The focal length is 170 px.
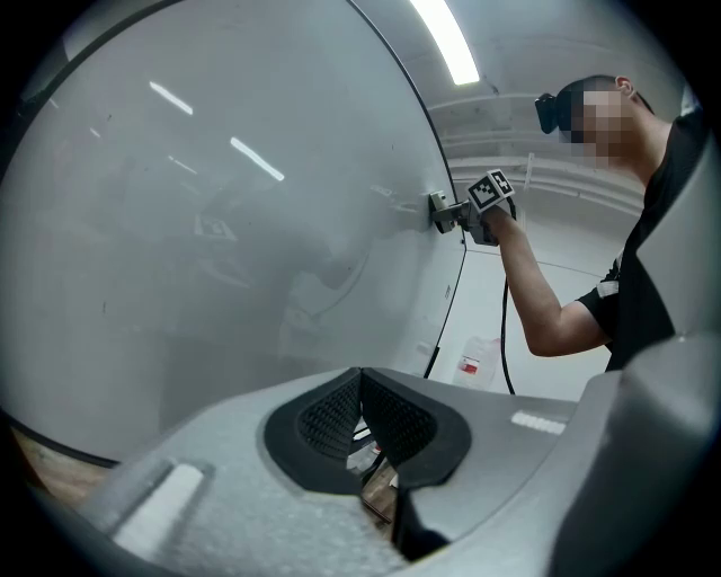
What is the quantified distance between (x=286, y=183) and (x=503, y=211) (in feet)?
1.35

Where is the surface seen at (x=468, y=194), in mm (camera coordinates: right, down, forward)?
(232, -200, 306)

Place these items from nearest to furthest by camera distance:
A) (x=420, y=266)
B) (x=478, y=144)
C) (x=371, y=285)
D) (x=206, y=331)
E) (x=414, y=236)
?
(x=206, y=331) < (x=371, y=285) < (x=414, y=236) < (x=420, y=266) < (x=478, y=144)

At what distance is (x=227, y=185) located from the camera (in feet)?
0.40

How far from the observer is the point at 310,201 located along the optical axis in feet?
0.61

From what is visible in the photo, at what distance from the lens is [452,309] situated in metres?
1.41

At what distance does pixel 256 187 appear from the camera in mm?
141

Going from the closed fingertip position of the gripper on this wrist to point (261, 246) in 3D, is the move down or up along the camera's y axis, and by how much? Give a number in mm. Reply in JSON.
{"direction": "up", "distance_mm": 95}

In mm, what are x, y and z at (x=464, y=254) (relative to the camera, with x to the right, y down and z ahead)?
(602, -189, 886)

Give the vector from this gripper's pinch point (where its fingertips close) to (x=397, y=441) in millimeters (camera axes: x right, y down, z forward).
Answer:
(11, 28, -40)

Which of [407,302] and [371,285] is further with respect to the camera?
[407,302]

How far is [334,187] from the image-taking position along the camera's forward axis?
20.6 centimetres

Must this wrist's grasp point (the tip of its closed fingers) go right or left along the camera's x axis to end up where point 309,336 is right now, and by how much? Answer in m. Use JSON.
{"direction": "left", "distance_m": 0.079}

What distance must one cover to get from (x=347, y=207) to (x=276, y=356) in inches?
8.75

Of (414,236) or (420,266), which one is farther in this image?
(420,266)

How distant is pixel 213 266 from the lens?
0.13 m

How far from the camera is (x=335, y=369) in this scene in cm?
27.7

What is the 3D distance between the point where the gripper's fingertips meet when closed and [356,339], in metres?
0.20

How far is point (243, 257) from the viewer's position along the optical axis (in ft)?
0.49

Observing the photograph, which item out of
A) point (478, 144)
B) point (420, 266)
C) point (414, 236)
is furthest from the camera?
point (478, 144)

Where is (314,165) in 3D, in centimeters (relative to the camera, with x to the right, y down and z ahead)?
(-5.6, -14.9, 17.9)

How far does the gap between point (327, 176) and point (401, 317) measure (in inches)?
13.70

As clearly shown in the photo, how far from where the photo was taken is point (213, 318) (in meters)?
0.14

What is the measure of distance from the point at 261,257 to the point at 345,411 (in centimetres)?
15.9

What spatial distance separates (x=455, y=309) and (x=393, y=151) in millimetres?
1441

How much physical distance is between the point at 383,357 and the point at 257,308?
0.32 meters

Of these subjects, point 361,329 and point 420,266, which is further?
point 420,266
